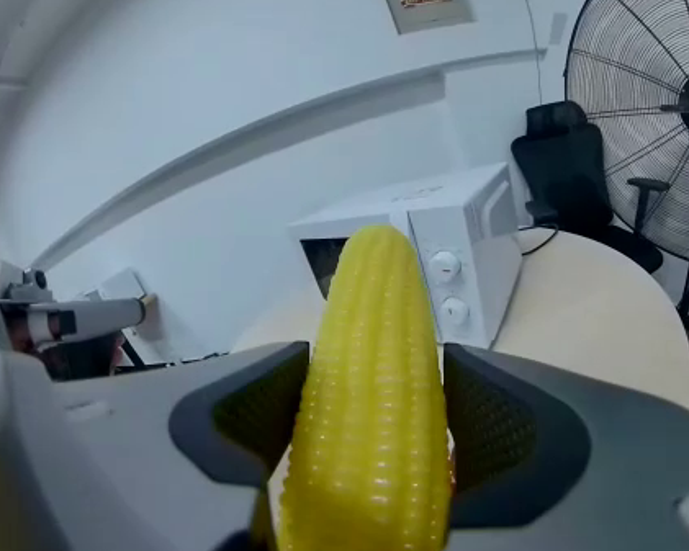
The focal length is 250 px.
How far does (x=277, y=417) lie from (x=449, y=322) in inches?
12.65

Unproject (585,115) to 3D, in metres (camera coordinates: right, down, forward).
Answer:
(1.214, -0.765, 0.727)

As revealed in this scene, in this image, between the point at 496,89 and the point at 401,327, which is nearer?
the point at 401,327

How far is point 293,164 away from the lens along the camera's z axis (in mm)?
1317

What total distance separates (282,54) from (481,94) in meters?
1.08

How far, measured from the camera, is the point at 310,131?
4.035ft

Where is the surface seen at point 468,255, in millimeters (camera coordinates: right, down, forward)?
(155, -21, 284)

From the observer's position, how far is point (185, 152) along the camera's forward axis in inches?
47.89

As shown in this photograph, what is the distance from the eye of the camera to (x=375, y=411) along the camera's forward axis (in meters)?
0.07

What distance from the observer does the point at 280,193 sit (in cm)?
139.8

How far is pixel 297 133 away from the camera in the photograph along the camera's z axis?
1.24m

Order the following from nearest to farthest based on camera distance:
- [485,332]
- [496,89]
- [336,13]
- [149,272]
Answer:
[485,332], [336,13], [496,89], [149,272]

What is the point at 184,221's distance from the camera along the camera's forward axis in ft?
5.12

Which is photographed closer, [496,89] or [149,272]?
[496,89]

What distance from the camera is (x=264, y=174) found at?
4.465ft

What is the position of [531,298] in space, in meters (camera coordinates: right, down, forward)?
(0.364, 0.059, 0.413)

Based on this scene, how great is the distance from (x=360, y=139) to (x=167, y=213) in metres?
1.43

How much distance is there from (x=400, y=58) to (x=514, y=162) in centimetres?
83.6

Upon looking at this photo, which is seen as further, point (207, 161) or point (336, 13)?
point (207, 161)

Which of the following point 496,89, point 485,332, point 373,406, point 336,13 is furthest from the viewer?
point 496,89

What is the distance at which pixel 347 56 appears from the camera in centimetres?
91.9

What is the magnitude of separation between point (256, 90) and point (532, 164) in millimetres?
1503

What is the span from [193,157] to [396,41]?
1.39m
